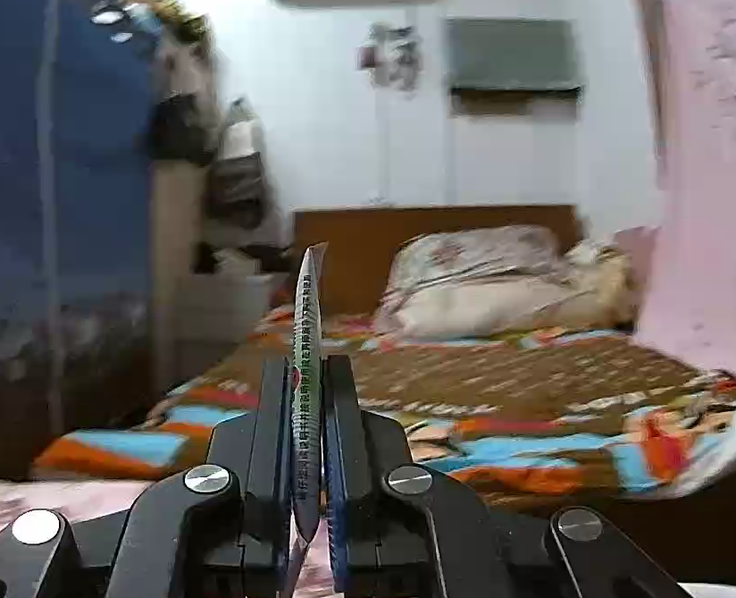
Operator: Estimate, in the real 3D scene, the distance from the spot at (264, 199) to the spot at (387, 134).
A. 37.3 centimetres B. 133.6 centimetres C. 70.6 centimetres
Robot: C.
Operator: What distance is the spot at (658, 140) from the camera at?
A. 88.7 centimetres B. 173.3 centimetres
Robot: B.
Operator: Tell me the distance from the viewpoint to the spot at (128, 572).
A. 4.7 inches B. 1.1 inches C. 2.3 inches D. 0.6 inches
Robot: C.
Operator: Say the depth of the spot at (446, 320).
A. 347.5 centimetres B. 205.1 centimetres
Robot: B.
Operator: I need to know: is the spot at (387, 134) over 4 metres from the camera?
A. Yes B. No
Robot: B.
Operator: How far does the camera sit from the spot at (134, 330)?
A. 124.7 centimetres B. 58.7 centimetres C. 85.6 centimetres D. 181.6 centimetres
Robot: D.
